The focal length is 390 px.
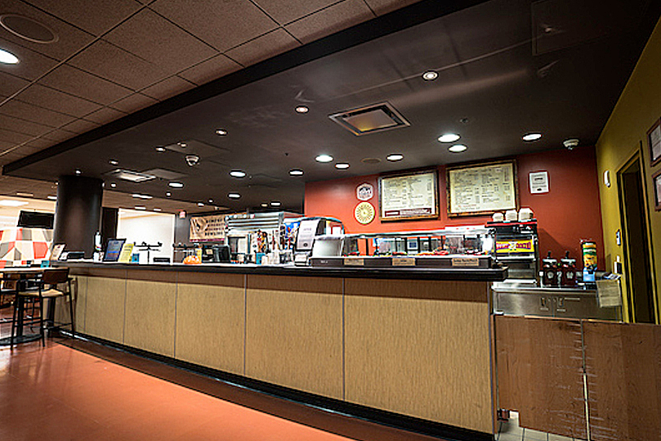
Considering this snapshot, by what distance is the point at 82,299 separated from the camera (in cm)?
567

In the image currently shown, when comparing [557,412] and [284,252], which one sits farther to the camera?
[284,252]

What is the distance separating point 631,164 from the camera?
11.6ft

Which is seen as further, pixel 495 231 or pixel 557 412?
pixel 495 231

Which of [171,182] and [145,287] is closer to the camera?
[145,287]

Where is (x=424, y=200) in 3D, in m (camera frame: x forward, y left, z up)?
(6.73, -1.64, 0.36)

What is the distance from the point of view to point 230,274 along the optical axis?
142 inches

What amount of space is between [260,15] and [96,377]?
11.7ft

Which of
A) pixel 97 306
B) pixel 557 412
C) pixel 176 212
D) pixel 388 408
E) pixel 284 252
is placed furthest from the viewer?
pixel 176 212

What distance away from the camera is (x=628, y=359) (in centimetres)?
208

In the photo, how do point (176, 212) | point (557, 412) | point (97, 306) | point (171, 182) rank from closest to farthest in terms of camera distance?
point (557, 412) → point (97, 306) → point (171, 182) → point (176, 212)

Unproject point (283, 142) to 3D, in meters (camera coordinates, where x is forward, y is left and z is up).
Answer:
(5.39, 0.65, 1.08)

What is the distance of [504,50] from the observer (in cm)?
293

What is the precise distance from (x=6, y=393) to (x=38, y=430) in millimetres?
1076

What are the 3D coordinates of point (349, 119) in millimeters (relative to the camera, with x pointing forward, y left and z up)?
(4414, -217, 1162)

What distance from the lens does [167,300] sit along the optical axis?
4235mm

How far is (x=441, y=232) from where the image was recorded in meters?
6.07

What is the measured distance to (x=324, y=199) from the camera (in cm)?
802

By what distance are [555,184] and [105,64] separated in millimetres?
5894

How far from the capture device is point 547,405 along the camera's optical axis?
2.24 metres

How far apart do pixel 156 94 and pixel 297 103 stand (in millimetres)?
1610

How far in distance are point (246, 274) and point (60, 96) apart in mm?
3101

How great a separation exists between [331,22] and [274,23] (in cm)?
44
